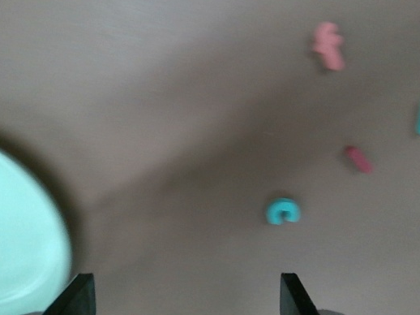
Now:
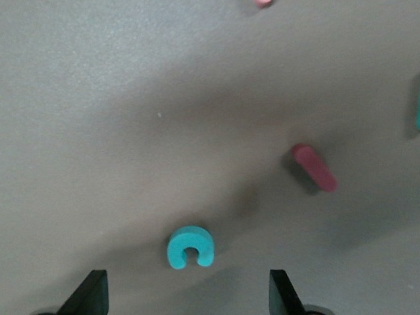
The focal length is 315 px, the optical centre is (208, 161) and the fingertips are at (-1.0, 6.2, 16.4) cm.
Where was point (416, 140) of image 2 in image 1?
[416, 140]
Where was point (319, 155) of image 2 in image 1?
[360, 151]
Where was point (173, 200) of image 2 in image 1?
[272, 182]
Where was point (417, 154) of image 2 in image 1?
[417, 148]
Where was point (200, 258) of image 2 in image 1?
[289, 217]
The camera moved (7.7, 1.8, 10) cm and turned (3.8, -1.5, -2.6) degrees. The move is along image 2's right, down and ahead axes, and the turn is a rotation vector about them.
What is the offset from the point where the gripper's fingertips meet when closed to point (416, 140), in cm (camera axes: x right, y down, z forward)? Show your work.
Match in image 1: (416, 140)
Lens distortion: small
Corrected for the turn = (416, 140) rotated by (-3.8, 1.5, 2.6) degrees = (428, 171)
Shift in y = 171 - 140 = 31 px
Pixels from centre = 171 - 161 = 10 px
Depth = (focal length * move down - pixels from centre * move ahead) / shift = (315 * 1.8 - 10 * 10) / 31 = (567 - 100) / 31 = 467 / 31 = 15.1 cm
Right of the camera = (x - centre x) * depth / focal length = (416 - 208) * 15.1 / 315 = 10.0 cm
Down from the camera = (y - centre y) * depth / focal length = (140 - 161) * 15.1 / 315 = -1.0 cm
From the fingertips = (right, down, depth) - fingertips = (10.0, -1.0, 15.1) - (-1.0, 6.2, 16.4) = (11.0, -7.2, -1.3) cm
Would the fingertips close on that exact spot? no
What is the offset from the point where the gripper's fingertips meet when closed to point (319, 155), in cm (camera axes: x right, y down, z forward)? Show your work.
Match in image 1: (360, 151)
Lens distortion: small
Corrected for the turn = (360, 151) rotated by (-3.8, 1.5, 2.6) degrees = (370, 179)
Shift in x = 370 - 319 = 51 px
Pixels from centre = 370 - 208 = 162 px
Depth = (focal length * move right - pixels from centre * move ahead) / shift = (315 * 7.7 - 162 * 10) / 51 = (2425.5 - 1620) / 51 = 805.5 / 51 = 15.8 cm
Right of the camera = (x - centre x) * depth / focal length = (319 - 208) * 15.8 / 315 = 5.6 cm
Down from the camera = (y - centre y) * depth / focal length = (155 - 161) * 15.8 / 315 = -0.3 cm
From the fingertips = (right, down, depth) - fingertips = (5.6, -0.3, 15.8) - (-1.0, 6.2, 16.4) = (6.6, -6.5, -0.6) cm
Would the fingertips close on that exact spot? no
